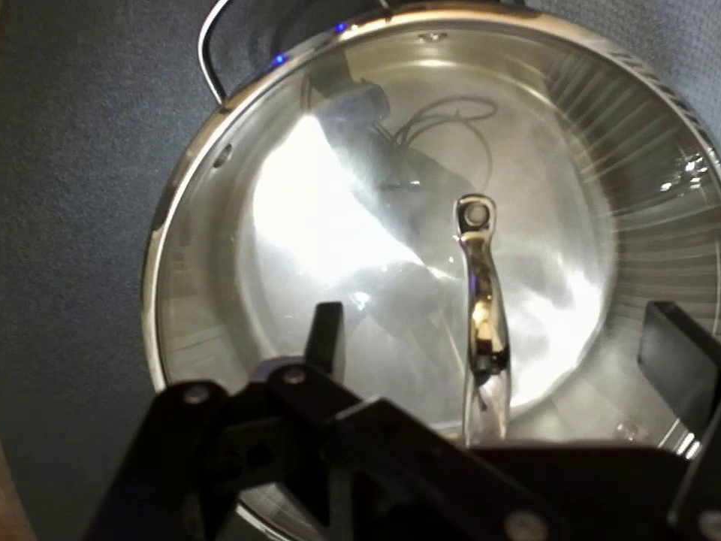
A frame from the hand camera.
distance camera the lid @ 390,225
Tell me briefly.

Somewhere near 31.6cm.

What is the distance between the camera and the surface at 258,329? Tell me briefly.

The depth is 31.5cm.

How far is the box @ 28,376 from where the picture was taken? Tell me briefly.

I can't see the box here.

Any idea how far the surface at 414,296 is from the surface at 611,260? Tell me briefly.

11.3cm

